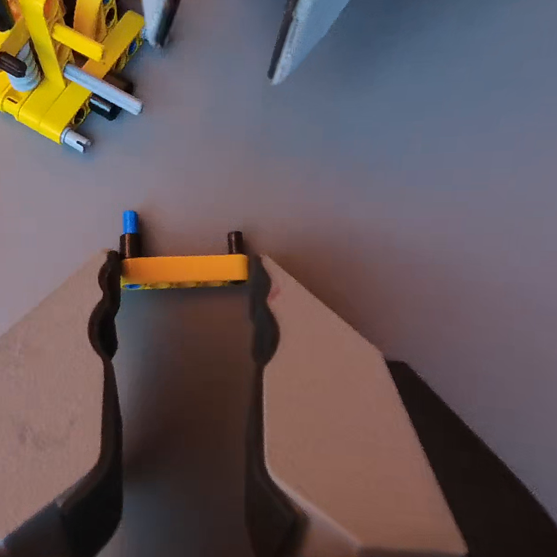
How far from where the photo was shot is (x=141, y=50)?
6.81 inches

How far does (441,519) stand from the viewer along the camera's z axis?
7.0 centimetres

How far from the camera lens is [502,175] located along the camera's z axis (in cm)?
18.7

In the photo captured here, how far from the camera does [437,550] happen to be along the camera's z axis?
2.59 inches

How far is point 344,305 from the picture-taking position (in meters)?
0.162

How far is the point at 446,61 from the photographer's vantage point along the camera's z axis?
19.7cm

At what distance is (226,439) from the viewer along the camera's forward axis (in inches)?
5.57

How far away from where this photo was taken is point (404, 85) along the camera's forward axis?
190mm

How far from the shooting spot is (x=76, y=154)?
0.157 metres
